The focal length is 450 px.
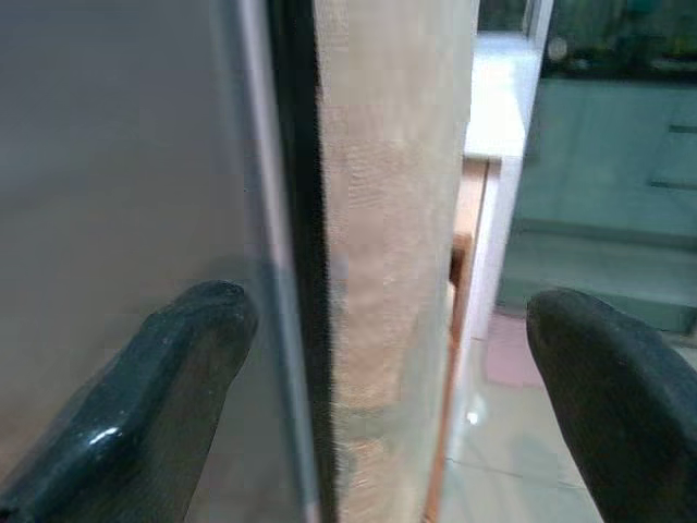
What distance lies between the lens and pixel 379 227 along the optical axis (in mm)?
147

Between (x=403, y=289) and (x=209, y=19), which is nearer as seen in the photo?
(x=209, y=19)

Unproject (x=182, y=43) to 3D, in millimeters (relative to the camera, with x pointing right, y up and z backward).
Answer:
(-40, 53, -104)

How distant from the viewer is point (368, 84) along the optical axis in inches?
4.83

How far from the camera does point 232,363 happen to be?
0.297 feet

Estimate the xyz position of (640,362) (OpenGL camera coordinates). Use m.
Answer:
(0.044, -0.014, -0.066)

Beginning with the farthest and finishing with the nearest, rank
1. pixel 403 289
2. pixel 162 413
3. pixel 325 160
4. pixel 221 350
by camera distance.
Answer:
pixel 403 289 > pixel 325 160 > pixel 221 350 > pixel 162 413

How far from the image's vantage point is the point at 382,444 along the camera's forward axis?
18.9 centimetres

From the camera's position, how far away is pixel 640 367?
0.066 metres

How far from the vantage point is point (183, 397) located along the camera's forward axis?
0.068m

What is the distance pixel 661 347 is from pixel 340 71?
91 millimetres

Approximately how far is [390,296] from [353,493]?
0.100m

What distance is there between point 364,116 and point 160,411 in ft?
0.309

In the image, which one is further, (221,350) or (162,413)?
(221,350)

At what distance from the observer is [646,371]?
0.065 m

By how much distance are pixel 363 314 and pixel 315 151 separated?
0.063 m

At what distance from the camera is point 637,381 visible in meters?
0.065

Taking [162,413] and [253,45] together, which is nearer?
[162,413]

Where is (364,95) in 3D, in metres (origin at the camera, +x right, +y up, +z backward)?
(0.004, 0.047, -0.123)

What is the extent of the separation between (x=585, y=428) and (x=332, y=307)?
8.3 cm

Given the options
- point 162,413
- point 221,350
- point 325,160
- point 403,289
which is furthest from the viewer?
point 403,289

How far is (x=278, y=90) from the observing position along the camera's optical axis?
10.9cm
